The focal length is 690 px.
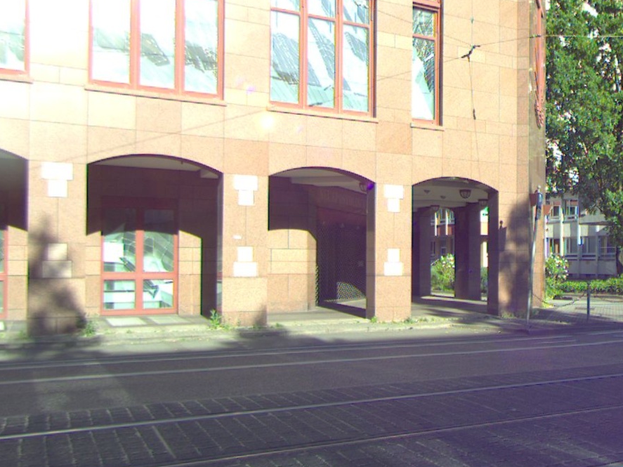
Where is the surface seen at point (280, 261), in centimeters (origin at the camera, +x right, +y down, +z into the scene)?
(-78, 74, 1963)

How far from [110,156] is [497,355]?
38.9 feet

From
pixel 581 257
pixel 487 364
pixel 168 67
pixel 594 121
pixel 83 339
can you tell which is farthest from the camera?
pixel 581 257

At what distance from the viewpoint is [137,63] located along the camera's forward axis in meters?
15.9

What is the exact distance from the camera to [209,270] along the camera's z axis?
19021 mm

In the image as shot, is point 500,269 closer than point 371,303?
No

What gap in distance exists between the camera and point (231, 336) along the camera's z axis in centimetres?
1383

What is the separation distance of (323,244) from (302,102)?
35.6 feet

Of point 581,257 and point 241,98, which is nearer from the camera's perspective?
point 241,98

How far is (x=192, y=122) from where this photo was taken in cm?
1589

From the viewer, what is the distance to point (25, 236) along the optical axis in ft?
48.7

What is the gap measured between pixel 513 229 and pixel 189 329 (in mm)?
9210

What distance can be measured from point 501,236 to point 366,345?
8.47m

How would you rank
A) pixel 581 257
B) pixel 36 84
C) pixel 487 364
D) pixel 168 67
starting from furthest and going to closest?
1. pixel 581 257
2. pixel 168 67
3. pixel 36 84
4. pixel 487 364

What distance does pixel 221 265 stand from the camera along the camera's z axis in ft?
52.8

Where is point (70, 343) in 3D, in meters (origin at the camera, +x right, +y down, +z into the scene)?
(-3.99, 1.82, 12.80)

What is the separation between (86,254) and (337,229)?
8277mm

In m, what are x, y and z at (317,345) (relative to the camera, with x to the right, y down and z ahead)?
(0.14, 1.82, 11.88)

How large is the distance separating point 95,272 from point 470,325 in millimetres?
9332

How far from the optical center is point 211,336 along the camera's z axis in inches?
539

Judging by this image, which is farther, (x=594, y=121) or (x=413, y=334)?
(x=594, y=121)

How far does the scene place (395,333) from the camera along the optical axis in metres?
13.6

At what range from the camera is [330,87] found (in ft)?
56.7
